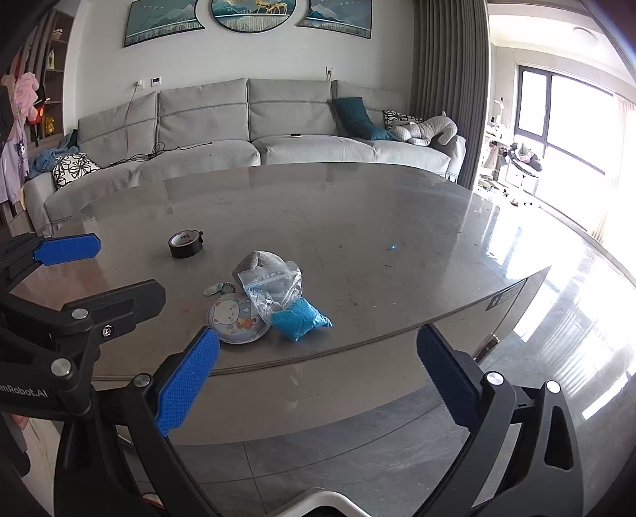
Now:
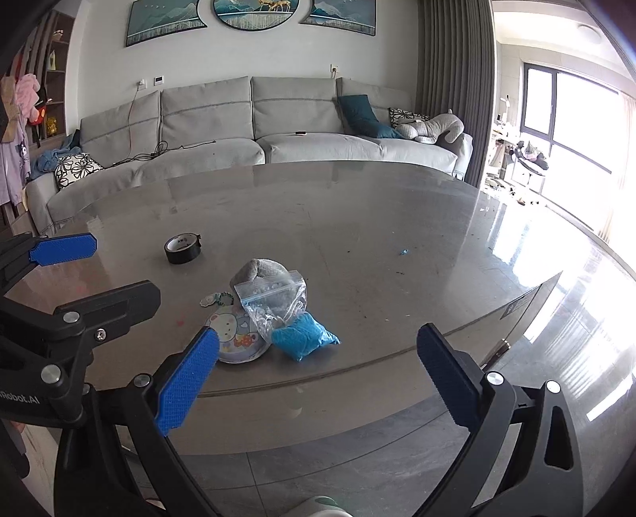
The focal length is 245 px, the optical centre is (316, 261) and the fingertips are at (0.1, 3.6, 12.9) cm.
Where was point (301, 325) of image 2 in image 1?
[297, 308]
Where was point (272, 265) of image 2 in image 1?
[271, 256]
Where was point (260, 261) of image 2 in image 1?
[260, 253]
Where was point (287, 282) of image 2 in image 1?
[284, 271]
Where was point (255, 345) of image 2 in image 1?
[256, 327]
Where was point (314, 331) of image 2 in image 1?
[309, 313]
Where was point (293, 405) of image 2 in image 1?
[289, 397]
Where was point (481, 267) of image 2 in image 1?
[468, 263]
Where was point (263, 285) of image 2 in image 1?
[263, 273]
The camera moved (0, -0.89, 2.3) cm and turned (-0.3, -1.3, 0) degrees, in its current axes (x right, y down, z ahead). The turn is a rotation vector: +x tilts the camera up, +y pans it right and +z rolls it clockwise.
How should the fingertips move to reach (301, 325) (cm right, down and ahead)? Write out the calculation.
Match in image 1: (297, 308)
Lens distortion: too large to triangulate
Estimated depth ≈ 16.6 cm
Right of the camera = (x − centre x) × depth / focal length = (301 − 316) × 16.6 / 245 = -1.0 cm
Down from the camera = (y − centre y) × depth / focal length = (325 − 261) × 16.6 / 245 = 4.3 cm
Offset = (right, down, depth) − fingertips = (-1.0, 4.3, 16.6) − (0.1, 3.6, 12.9) = (-1.1, 0.7, 3.7) cm
Between the fingers? no
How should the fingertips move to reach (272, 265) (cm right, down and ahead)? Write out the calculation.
Match in image 1: (271, 256)
Lens distortion: small
With the camera's turn undone = (271, 256) rotated by (0.3, 1.3, 0) degrees = (277, 255)
Parallax in y = 255 − 265 = -10 px
Pixels from centre = 255 − 261 = -6 px
Depth = (focal length × move down − pixels from centre × move ahead) / parallax = (245 × (-0.89) − (-6) × 2.3) / (-10) = (-218.05 − (-13.8)) / (-10) = -204.25 / (-10) = 20.4 cm
Right of the camera = (x − centre x) × depth / focal length = (272 − 316) × 20.4 / 245 = -3.7 cm
Down from the camera = (y − centre y) × depth / focal length = (265 − 261) × 20.4 / 245 = 0.3 cm
Offset = (right, down, depth) − fingertips = (-3.7, 0.3, 20.4) − (0.1, 3.6, 12.9) = (-3.8, -3.3, 7.5) cm
Between the fingers? no
